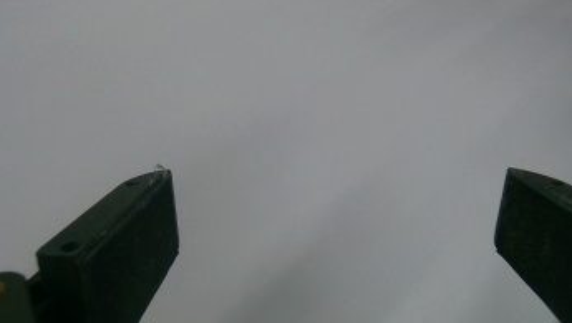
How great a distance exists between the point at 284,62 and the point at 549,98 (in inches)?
6.67

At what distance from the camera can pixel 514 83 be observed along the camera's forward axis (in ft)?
0.74

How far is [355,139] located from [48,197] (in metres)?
0.16

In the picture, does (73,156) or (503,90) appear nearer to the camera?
(73,156)

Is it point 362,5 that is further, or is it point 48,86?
point 362,5

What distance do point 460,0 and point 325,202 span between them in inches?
8.93

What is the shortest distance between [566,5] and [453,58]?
5.18 inches

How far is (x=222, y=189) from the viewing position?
181 millimetres

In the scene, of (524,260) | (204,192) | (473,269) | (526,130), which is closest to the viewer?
(524,260)

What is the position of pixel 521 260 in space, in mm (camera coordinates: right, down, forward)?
(58, 25, 87)

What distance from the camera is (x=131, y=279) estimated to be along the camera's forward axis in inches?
2.81

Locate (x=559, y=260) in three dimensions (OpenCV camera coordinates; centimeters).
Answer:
(5.9, 2.1, 7.5)

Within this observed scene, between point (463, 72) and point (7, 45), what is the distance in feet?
1.04

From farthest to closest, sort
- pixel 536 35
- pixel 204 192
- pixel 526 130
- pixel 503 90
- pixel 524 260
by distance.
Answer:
1. pixel 536 35
2. pixel 503 90
3. pixel 526 130
4. pixel 204 192
5. pixel 524 260

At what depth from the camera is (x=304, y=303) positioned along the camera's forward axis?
146 millimetres

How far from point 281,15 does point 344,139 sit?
13.2cm

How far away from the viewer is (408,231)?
0.541 feet

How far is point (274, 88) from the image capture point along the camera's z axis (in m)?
0.23

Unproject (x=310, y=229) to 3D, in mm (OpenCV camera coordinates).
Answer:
(12, 32, 167)

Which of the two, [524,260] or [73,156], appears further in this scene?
[73,156]

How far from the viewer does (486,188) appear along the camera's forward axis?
0.585 ft

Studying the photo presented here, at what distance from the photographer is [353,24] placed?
0.27 metres

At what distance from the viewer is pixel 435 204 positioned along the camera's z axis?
0.17 metres
